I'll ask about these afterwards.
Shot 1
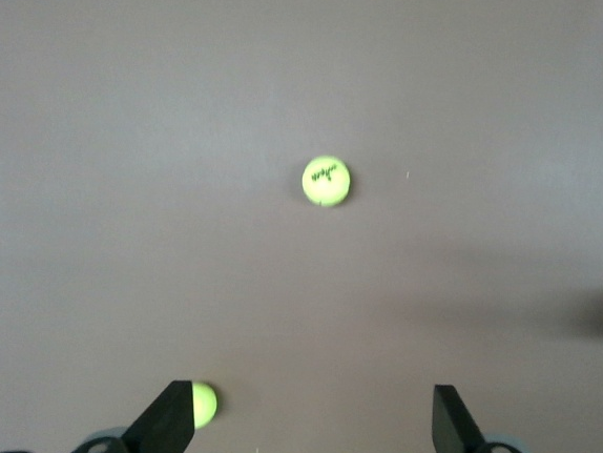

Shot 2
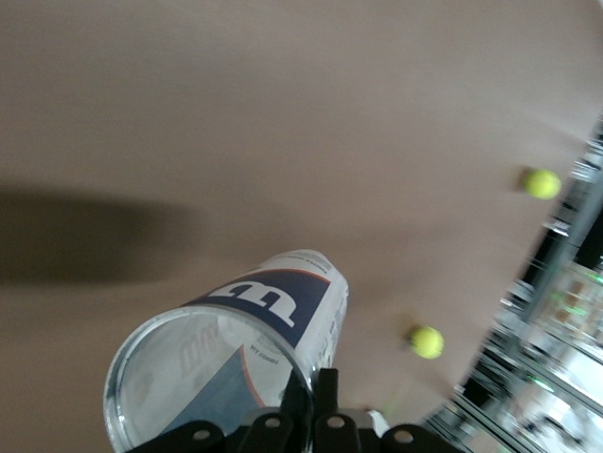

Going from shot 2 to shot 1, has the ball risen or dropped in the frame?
risen
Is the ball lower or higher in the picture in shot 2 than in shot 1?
lower
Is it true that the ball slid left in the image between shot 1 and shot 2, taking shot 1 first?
no
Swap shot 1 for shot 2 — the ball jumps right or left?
right
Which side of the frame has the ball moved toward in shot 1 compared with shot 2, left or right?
left
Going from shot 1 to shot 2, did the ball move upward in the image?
no
